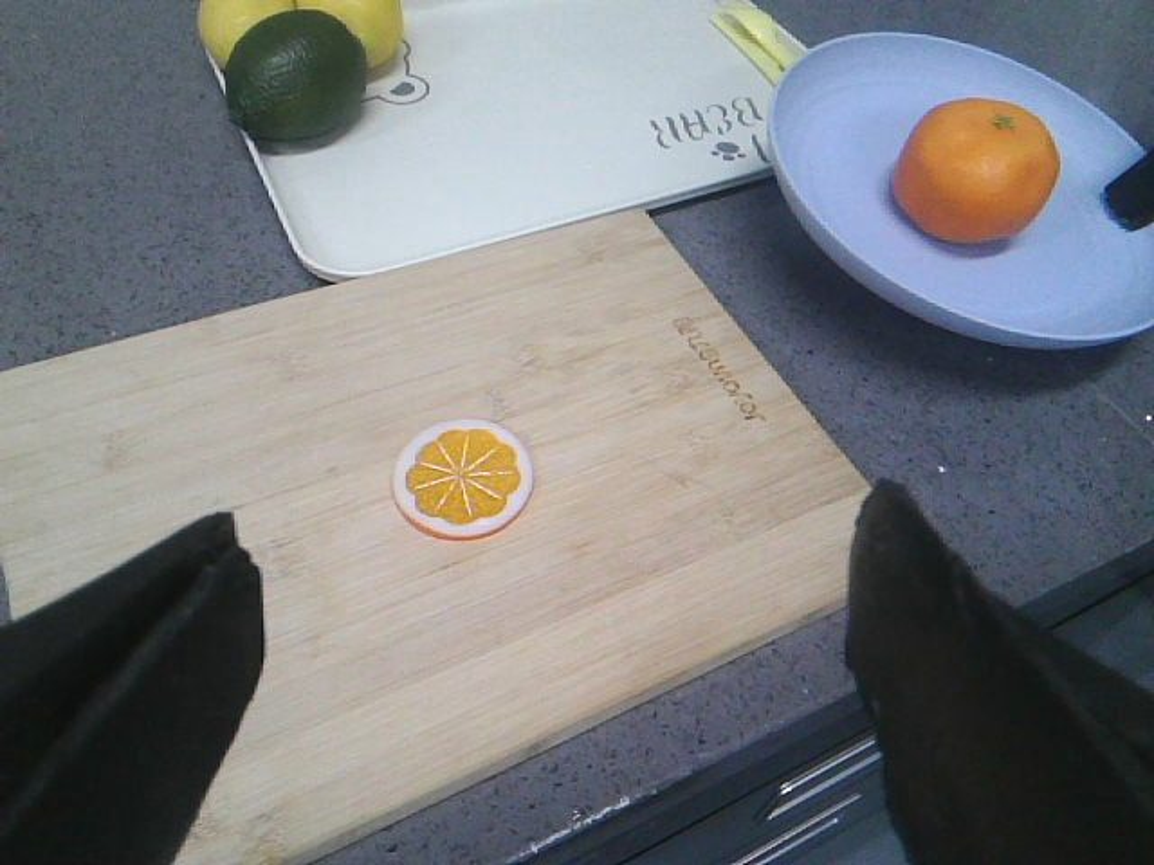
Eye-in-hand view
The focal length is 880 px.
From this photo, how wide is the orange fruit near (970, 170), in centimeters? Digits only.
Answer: 7.3
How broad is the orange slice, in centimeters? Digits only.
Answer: 5.6
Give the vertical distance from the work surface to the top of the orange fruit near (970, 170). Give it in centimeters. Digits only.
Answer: 8.1
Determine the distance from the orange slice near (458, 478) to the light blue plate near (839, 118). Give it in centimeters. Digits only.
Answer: 29.6
